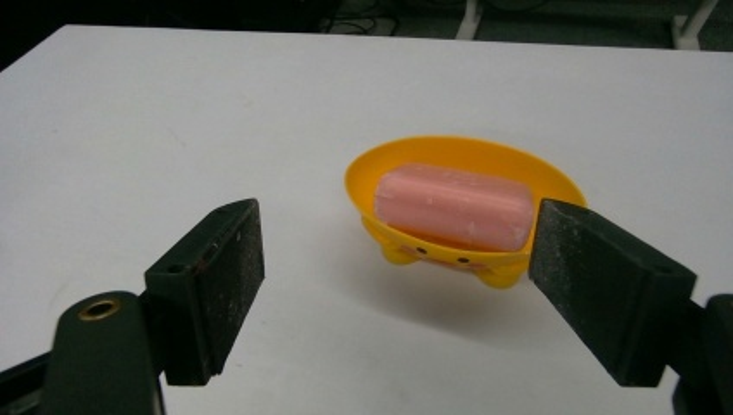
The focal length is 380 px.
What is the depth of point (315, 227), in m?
0.268
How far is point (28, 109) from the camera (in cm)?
40.9
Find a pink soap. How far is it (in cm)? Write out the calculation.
Location: (453, 206)
Edge pixels: (446, 242), (461, 169)
Apparent size = √((461 - 446)² + (242 - 169)²) = 75 px
Physical size ≈ 3.8 cm
Distance from the camera = focal length · physical size / apparent size = 380 · 3.8 / 75 = 19.3 cm
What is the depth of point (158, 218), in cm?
29.4
